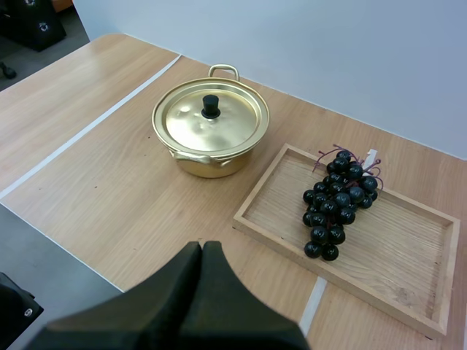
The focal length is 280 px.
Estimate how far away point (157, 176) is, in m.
0.436
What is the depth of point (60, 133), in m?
0.486
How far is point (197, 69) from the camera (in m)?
0.607
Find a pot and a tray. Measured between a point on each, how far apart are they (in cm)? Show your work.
Pot: pixel (210, 131), depth ≈ 39.1 cm
Tray: pixel (408, 292), depth ≈ 33.2 cm
Offset in the image plane ≈ 31.3 cm
Depth offset = 39.1 - 33.2 = 5.9 cm
Straight-line distance = sqrt(offset in the image plane^2 + depth offset^2) = sqrt(31.3^2 + 5.9^2) = 31.9 cm
